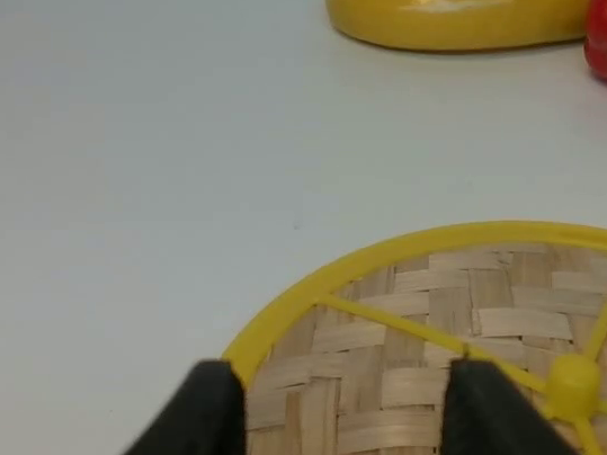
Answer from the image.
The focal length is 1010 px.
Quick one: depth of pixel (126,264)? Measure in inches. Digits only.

15.2

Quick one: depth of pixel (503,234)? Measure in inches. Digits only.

15.1

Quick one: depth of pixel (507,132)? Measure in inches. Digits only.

17.8

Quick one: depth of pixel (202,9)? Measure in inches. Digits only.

21.9

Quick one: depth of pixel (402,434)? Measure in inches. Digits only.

11.2

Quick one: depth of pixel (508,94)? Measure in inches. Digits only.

18.9

